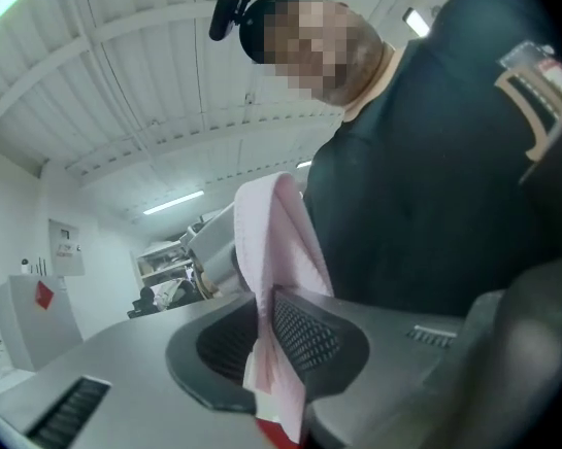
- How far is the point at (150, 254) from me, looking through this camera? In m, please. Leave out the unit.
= 2.511
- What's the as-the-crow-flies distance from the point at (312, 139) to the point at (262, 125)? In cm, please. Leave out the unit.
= 150.2
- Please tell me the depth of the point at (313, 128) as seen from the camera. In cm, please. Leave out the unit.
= 269.5
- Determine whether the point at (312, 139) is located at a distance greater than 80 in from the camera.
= Yes
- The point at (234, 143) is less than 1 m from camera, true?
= No
